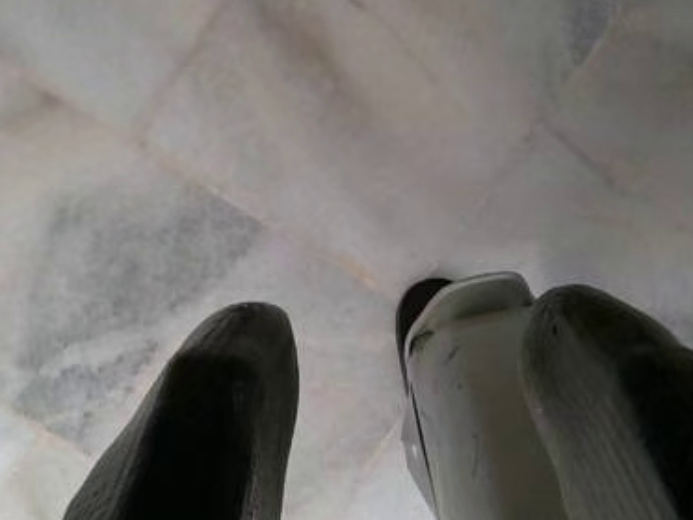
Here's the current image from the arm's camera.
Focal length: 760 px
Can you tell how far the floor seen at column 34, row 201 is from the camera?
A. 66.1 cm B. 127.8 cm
A. 66.1 cm
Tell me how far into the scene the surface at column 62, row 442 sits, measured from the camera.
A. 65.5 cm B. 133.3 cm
A. 65.5 cm
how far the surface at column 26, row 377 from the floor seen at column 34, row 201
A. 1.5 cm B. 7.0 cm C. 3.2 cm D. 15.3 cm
D. 15.3 cm
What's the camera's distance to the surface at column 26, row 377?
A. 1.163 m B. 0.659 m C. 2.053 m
B. 0.659 m
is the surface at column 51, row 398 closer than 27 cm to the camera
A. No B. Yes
A. No
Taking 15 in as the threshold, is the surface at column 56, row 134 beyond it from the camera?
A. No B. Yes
B. Yes
